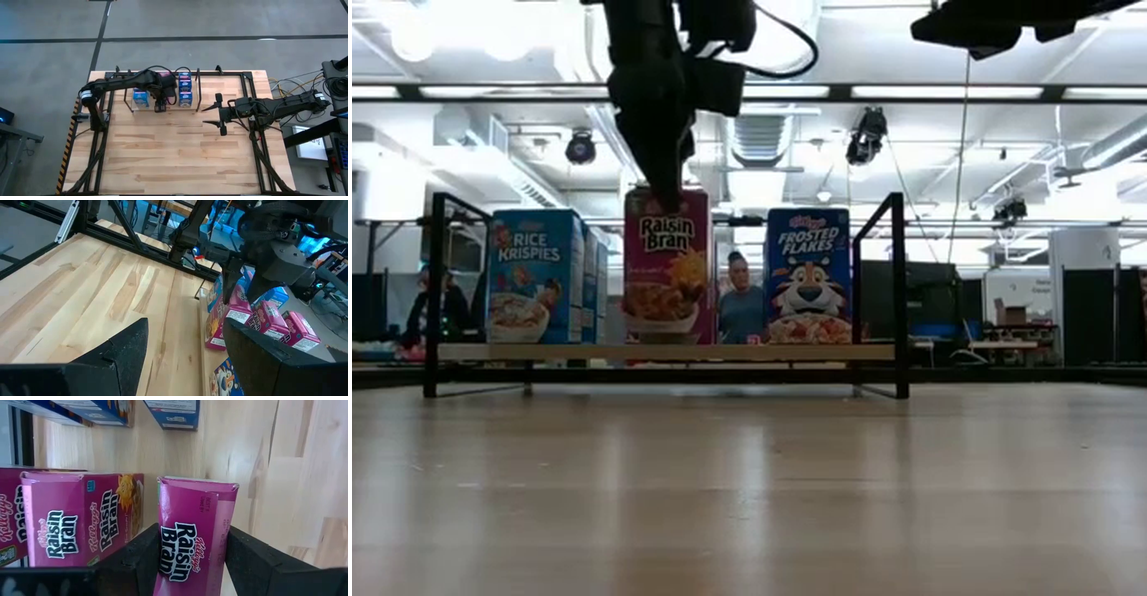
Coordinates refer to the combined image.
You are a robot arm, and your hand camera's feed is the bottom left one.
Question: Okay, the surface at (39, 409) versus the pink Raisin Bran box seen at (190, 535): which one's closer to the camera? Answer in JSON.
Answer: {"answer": "pink Raisin Bran box seen at (190, 535)"}

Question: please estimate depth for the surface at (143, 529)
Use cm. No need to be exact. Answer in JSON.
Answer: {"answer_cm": 23}

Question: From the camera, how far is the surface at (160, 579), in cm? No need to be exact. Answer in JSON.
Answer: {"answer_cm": 9}

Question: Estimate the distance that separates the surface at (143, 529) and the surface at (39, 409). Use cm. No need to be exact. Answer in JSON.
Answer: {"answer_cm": 16}

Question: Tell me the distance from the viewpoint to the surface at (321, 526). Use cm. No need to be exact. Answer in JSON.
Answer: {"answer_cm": 25}

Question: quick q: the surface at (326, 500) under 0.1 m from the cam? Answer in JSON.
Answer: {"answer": false}

